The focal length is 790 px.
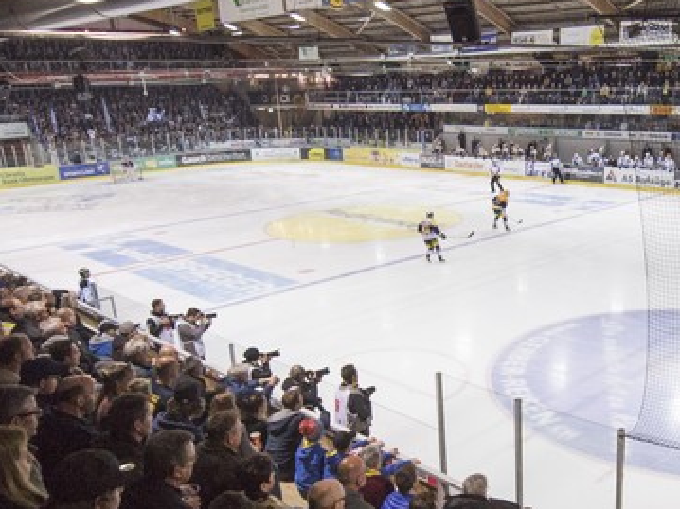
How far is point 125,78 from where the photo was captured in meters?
43.9

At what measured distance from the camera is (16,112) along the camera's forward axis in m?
46.1

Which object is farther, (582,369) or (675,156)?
(675,156)

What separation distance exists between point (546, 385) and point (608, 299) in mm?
4723

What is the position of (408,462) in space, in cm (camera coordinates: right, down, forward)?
(48, 144, 534)

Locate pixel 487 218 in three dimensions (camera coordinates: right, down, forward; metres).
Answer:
(4.69, -1.12, 24.48)

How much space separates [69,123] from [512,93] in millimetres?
25054

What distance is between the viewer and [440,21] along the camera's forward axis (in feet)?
110

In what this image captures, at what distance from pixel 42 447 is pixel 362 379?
23.4 ft

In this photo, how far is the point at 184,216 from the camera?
27599 mm

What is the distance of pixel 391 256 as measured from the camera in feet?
63.7

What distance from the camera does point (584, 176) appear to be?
3269cm

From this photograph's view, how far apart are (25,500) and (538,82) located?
3737 cm

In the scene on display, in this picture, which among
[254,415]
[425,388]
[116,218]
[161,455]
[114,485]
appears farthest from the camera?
[116,218]

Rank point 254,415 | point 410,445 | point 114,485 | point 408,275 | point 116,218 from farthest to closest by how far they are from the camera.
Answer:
point 116,218 > point 408,275 > point 410,445 > point 254,415 > point 114,485

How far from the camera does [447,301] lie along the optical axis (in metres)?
14.9

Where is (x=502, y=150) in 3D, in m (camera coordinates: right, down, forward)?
(8.00, -5.01, 38.00)

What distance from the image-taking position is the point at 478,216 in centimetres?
2502

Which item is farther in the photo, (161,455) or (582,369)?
(582,369)

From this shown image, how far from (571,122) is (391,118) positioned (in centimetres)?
1405

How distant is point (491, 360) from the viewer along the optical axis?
37.8ft

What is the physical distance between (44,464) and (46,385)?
1.38 m
